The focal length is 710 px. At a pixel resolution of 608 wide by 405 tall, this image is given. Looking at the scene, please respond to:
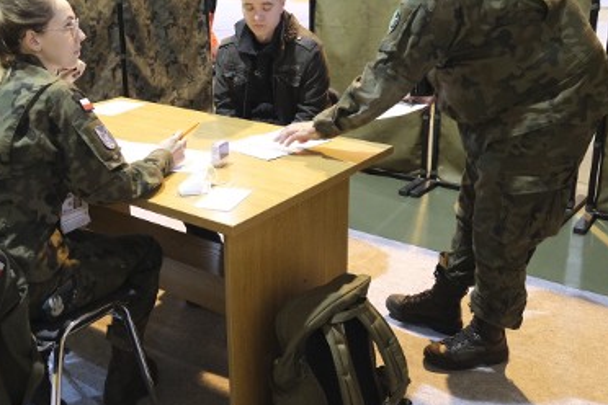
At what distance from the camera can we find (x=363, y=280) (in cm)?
206

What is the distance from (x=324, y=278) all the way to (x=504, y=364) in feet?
2.27

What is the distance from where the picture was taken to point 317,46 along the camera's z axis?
9.48ft

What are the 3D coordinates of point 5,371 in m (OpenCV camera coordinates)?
(-0.69, 0.39, 1.62)

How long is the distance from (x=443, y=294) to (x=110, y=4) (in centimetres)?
240

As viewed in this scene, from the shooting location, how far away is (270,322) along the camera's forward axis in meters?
2.07

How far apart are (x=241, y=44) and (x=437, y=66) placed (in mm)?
1116

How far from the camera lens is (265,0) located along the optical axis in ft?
8.91

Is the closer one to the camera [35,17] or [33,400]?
[35,17]

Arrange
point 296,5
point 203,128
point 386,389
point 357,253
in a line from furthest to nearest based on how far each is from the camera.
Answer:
point 296,5
point 357,253
point 203,128
point 386,389

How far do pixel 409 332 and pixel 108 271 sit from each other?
1199mm

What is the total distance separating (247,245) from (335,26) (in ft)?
8.13

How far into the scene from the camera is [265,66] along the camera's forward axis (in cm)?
292

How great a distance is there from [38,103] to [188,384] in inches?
43.1

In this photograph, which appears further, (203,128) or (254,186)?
(203,128)

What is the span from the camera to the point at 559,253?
3.23m

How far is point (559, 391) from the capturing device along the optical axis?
2.30m

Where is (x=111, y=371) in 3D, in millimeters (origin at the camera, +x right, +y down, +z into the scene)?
(-594, 521, 2188)

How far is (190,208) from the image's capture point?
5.89 feet

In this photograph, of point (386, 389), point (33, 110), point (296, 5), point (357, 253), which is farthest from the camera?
point (296, 5)

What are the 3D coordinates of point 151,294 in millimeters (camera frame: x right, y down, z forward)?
(-447, 269, 2062)

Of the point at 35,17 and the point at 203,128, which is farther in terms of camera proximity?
the point at 203,128

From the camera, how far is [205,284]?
2342 millimetres
